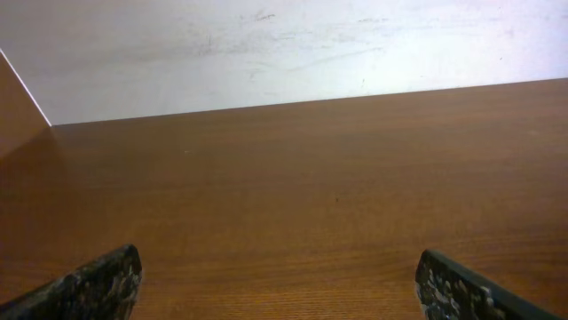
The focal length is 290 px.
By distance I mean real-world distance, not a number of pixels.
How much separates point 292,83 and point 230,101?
0.14 m

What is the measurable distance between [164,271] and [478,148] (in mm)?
432

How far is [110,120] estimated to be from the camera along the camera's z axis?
63.5cm

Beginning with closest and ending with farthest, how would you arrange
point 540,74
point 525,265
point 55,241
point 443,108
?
point 525,265 → point 55,241 → point 443,108 → point 540,74

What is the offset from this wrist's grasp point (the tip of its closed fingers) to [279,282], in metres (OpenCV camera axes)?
(-0.004, 0.078, 0.168)

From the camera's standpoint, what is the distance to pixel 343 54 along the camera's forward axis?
555mm

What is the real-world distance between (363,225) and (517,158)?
0.801 feet

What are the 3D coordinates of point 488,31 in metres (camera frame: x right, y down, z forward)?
(0.378, -0.239, 0.529)

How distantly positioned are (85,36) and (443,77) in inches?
27.64

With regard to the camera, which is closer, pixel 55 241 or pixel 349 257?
pixel 349 257

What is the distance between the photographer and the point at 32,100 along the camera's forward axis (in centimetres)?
61.0

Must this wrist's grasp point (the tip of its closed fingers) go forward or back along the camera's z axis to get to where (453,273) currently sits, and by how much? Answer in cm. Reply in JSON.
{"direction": "back", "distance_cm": 1.9}

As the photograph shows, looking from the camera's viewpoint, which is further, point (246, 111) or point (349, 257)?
point (246, 111)

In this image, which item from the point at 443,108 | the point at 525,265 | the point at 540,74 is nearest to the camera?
the point at 525,265

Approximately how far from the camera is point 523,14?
512 millimetres

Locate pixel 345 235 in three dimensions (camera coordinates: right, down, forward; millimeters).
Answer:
(64, 78, 302)

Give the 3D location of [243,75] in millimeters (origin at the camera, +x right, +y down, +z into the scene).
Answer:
(-83, -172, 580)

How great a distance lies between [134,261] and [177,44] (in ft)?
1.79

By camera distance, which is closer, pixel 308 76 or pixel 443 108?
pixel 443 108

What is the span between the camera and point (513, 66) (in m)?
0.56

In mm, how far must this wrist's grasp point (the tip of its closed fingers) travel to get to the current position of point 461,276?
52

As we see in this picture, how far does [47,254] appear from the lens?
0.32 m

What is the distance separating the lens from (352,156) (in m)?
0.42

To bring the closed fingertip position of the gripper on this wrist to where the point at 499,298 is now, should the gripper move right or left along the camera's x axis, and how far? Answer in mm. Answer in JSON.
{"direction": "right", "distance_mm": 48}

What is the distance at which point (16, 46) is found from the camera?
1.814 ft

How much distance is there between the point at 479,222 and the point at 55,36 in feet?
2.45

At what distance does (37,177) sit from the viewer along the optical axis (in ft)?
1.52
